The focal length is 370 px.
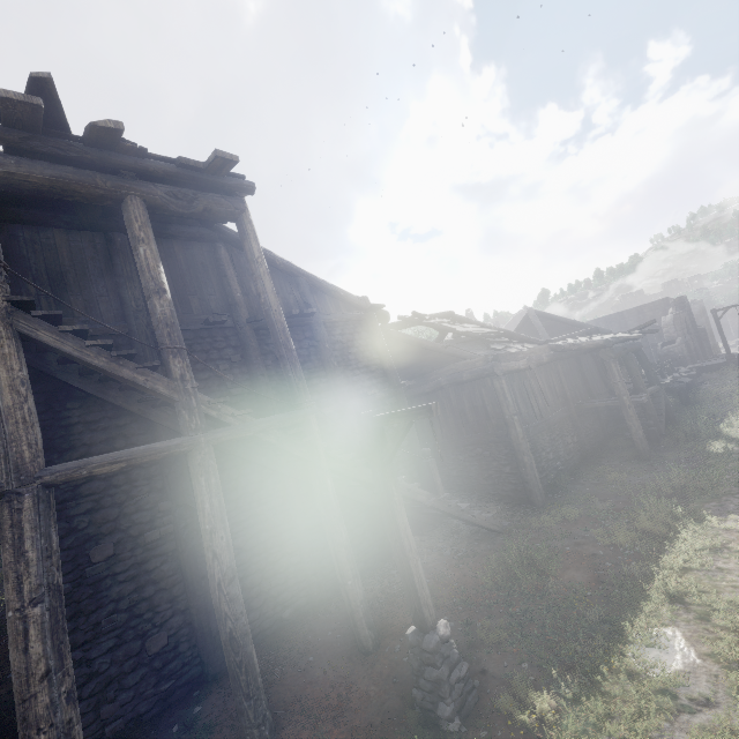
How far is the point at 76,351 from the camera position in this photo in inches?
231

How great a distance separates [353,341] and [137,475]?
7.21m

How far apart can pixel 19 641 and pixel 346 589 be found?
16.6 feet

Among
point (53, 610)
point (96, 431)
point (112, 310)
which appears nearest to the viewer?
point (53, 610)

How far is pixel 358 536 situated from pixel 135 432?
641 centimetres

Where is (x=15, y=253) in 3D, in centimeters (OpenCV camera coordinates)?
(-712, -234, 744)

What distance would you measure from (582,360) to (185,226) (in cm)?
1833

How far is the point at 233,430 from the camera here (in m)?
6.99

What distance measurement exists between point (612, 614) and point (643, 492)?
6.35m

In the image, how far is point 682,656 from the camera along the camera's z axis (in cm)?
552

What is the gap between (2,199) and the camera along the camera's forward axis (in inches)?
295

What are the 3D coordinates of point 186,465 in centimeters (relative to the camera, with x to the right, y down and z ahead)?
(-411, 216, 830)

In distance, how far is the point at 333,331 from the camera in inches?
478

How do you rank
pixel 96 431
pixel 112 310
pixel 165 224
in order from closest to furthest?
1. pixel 96 431
2. pixel 112 310
3. pixel 165 224

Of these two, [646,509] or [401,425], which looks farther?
[646,509]

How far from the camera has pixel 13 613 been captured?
183 inches

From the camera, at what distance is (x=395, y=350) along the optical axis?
17.3m

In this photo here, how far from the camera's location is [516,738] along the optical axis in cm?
508

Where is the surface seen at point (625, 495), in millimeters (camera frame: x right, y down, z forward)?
(8241, 4074, 11906)

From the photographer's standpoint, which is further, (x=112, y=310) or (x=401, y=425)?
(x=112, y=310)

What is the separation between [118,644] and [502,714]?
22.1 feet

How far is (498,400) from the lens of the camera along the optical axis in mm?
13445

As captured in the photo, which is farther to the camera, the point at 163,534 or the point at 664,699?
the point at 163,534
